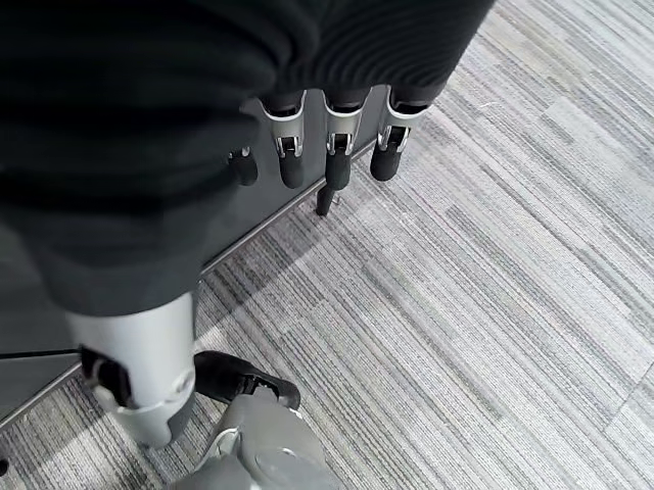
Give me the range from the camera to the point at 476,135. Use cm.
67.5 cm

What's the distance between the point at 153,418 and the point at 566,297? Use cm.
71.1 cm

Let me check the distance from the point at 46,441 to the point at 240,319. Use cm.
34.3 cm

distance from camera to the point at 240,319? Use cm.
55.6 cm

Roughly how far is the point at 476,135 from the point at 172,152 in the actual scene? Use cm.
76.2 cm

Depth check: which is nearer the camera, the point at 619,209 or the point at 46,441?
the point at 46,441

Is the point at 566,297 out past 90 cm from the camera? Yes or no?
no

Please report the distance between the lens and the point at 172,152. Use cm.
5.2 cm

